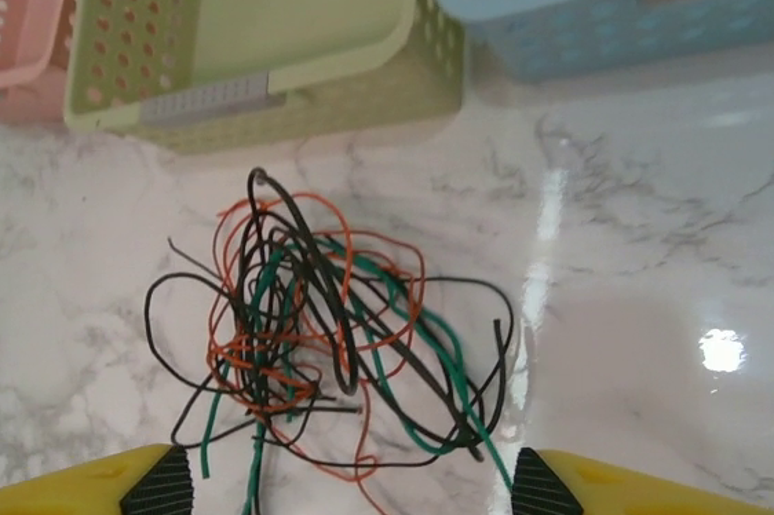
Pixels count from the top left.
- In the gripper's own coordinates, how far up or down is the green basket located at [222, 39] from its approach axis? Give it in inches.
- The gripper should go 2.0 in up.
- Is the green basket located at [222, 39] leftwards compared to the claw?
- yes
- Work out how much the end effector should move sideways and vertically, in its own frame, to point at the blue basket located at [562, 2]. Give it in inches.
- Shift 2.6 in right and 2.9 in up.
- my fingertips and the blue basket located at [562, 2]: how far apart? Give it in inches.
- Roughly 6.2 in.
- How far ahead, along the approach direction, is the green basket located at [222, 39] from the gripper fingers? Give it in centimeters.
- Roughly 32.0 cm ahead of the tips.
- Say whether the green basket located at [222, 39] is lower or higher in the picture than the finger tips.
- In the picture, the green basket located at [222, 39] appears higher than the finger tips.
